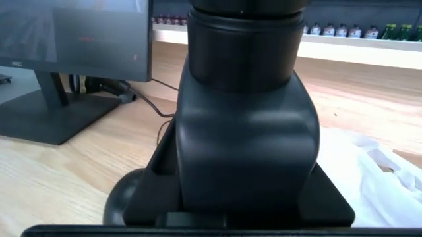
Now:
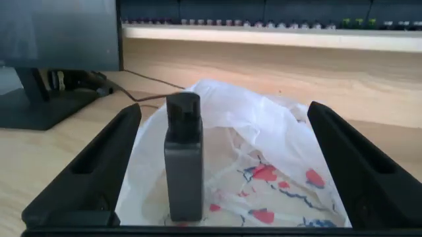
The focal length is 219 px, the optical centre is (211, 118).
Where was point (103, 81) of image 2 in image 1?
[126, 89]
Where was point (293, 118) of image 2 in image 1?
[373, 164]
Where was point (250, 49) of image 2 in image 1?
[305, 61]
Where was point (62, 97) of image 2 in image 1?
[82, 101]
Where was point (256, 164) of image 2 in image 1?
hidden
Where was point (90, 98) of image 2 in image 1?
[111, 105]
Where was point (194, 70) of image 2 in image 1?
hidden
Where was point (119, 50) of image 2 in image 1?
[148, 57]
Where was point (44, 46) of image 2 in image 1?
[64, 47]
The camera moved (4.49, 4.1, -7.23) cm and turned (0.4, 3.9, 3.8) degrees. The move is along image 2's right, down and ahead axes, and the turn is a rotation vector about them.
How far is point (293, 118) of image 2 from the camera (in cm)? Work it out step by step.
In image 1: (373, 164)
Lens distortion: small
Without the rotation = (373, 164) rotated by (-0.4, -3.9, -3.8) degrees = (354, 154)
Disparity in x = 354 - 293 = 61 px
Pixels from centre = 354 - 211 = 143 px
Depth = (focal length · move right - pixels from centre · move ahead) / disparity = (219 · 4.49 - 143 · (-7.23)) / 61 = (983.31 - (-1033.89)) / 61 = 2017.2 / 61 = 33.1 cm
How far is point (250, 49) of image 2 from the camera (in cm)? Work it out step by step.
In image 1: (305, 61)
Lens distortion: small
Without the rotation = (305, 61) rotated by (-0.4, -3.9, -3.8) degrees = (284, 59)
Disparity in x = 284 - 250 = 34 px
Pixels from centre = 284 - 211 = 73 px
Depth = (focal length · move right - pixels from centre · move ahead) / disparity = (219 · 4.49 - 73 · (-7.23)) / 34 = (983.31 - (-527.79)) / 34 = 1511.1 / 34 = 44.4 cm
